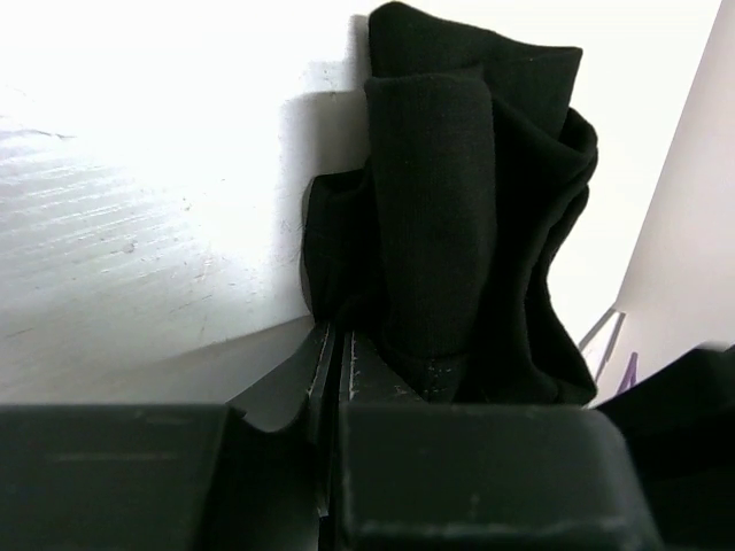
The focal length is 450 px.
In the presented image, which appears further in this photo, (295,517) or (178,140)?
(178,140)

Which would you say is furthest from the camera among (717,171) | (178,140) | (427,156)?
(717,171)

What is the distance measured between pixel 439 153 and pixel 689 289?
60.3cm

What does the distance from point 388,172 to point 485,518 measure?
99 millimetres

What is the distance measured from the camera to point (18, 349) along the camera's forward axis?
0.084 metres

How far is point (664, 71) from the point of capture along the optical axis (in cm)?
37.6

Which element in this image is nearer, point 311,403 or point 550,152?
point 311,403

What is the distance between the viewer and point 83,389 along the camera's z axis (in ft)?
0.317

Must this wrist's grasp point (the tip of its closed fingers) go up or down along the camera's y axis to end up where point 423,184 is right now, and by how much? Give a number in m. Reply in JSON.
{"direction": "up", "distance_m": 0.041}

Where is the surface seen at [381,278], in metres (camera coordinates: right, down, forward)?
(0.007, 0.000, 0.138)

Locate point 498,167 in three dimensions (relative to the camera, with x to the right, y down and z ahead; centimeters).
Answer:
(4.7, -3.8, 15.2)

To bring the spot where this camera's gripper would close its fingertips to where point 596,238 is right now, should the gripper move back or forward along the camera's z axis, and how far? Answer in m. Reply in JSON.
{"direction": "forward", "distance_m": 0.257}

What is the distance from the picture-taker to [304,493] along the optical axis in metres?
0.074

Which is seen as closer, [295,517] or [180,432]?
[180,432]

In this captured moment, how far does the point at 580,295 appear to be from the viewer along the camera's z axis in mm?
439

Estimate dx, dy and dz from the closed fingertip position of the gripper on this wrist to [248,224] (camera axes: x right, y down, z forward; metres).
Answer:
(-0.023, -0.031, -0.035)

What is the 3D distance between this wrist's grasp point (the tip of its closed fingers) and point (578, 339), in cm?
45.1

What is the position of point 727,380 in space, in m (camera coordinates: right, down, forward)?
(0.116, 0.032, 0.140)

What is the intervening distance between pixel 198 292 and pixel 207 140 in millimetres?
36

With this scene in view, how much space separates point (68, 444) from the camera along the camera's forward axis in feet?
0.105

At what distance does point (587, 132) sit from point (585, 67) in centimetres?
9.2

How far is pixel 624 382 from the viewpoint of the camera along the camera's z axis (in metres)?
0.673

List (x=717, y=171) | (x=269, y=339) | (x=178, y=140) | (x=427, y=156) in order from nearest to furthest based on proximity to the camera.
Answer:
(x=178, y=140) < (x=427, y=156) < (x=269, y=339) < (x=717, y=171)

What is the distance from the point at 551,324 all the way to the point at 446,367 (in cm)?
6.5

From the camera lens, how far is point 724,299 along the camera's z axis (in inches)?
21.40

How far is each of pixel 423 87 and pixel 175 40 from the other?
5.6 centimetres

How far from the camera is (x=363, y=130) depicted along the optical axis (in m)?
0.134
